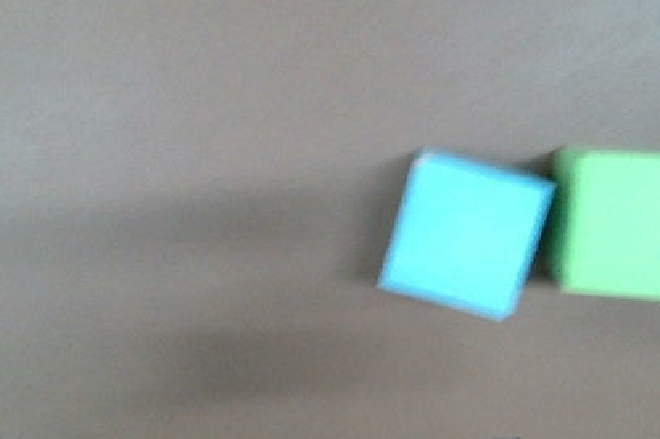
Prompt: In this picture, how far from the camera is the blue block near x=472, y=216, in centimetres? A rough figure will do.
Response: It's roughly 27 centimetres from the lens.

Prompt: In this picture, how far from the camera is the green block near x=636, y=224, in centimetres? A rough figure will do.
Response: It's roughly 26 centimetres from the lens.

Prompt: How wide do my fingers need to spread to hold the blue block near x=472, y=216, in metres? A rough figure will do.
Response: Probably around 0.06 metres.

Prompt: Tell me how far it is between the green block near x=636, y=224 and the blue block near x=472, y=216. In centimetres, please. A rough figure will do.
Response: Looks like 7 centimetres.

